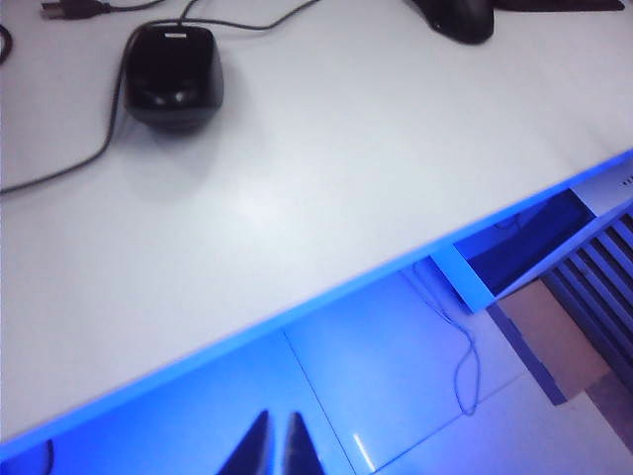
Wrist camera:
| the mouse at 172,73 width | 6.1 centimeters. |
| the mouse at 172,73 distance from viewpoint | 26.3 centimeters. |
